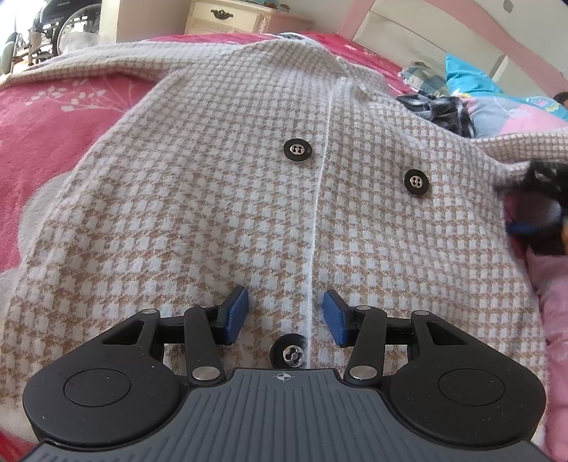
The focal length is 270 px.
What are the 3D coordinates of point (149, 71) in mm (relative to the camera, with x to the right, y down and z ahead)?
(-172, -206, 256)

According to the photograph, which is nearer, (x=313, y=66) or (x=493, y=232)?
(x=493, y=232)

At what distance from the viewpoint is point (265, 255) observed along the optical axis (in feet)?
0.543

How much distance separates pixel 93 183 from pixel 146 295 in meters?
0.093

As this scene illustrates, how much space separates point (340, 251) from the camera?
165 millimetres

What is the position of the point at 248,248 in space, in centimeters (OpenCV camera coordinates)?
(-2.4, 0.9, 16.6)

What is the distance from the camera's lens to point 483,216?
0.622 feet

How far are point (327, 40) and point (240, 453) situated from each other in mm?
1073

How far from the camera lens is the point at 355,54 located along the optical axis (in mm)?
768

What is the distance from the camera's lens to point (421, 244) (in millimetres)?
184

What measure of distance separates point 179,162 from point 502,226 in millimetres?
288

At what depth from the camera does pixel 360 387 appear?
0.188 ft

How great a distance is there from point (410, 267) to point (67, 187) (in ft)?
0.819

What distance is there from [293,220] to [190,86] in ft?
0.645

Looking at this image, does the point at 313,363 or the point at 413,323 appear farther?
the point at 313,363

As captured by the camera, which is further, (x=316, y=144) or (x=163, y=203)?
(x=316, y=144)

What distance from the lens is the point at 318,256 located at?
16.1 centimetres

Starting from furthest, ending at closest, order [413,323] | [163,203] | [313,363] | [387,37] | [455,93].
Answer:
[387,37], [455,93], [163,203], [313,363], [413,323]

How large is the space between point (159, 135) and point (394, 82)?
804 millimetres

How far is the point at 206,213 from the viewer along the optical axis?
0.558 feet

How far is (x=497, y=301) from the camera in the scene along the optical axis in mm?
157

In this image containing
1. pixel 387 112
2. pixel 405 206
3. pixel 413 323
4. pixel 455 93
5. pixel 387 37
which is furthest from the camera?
pixel 387 37

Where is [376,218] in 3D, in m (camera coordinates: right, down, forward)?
(0.066, -0.011, 0.187)
